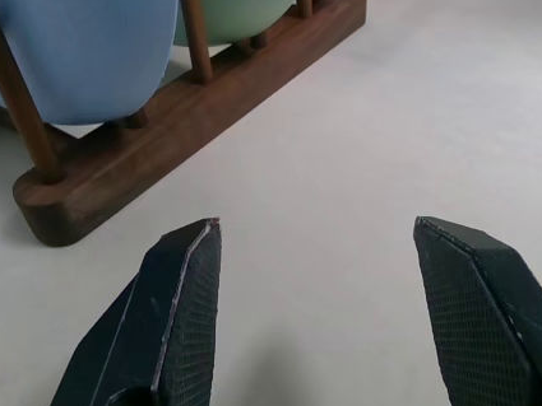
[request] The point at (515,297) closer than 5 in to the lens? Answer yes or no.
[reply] yes
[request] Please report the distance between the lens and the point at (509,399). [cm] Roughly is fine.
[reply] Maybe 7 cm.
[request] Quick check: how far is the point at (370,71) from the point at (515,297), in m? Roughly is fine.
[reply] ~0.19 m
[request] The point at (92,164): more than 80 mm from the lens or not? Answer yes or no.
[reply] yes
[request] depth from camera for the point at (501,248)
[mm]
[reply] Around 78 mm.
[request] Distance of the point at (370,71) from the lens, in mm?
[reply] About 243 mm from the camera.
